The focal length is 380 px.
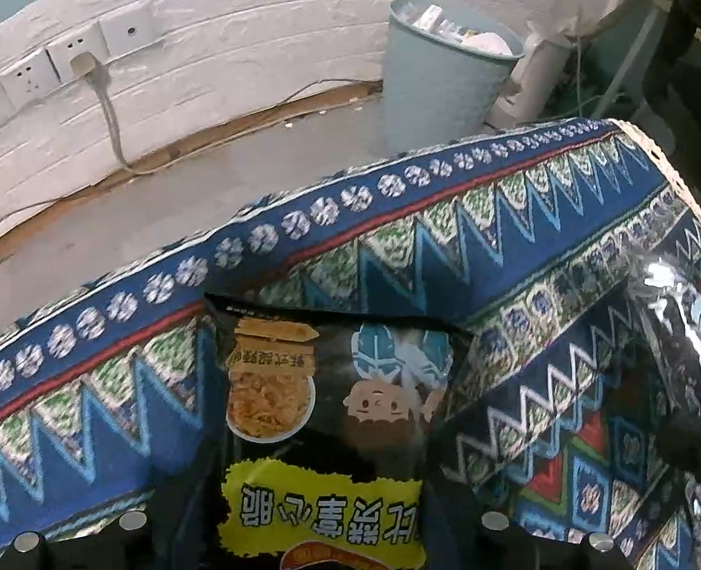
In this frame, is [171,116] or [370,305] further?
[171,116]

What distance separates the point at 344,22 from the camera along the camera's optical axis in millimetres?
612

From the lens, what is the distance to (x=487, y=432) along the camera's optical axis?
137 mm

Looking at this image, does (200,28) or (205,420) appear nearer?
(205,420)

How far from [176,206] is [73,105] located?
271mm

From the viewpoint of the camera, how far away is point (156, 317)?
120mm

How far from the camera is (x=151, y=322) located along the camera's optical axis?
12.0cm

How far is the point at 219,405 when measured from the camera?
121mm

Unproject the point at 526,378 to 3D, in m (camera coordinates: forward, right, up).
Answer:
(0.147, 0.076, -0.037)

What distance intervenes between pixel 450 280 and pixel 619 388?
0.352ft

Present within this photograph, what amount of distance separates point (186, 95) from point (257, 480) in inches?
26.99

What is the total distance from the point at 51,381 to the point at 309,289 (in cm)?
10.3

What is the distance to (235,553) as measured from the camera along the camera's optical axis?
7.8cm

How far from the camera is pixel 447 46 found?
0.478 meters

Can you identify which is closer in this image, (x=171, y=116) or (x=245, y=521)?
(x=245, y=521)

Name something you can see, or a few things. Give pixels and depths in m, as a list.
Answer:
- blue patterned tablecloth (65, 376): 0.106 m
- yellow label (323, 511): 0.084 m

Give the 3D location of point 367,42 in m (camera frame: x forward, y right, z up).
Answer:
(0.679, 0.049, 0.507)

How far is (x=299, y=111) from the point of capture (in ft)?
2.444
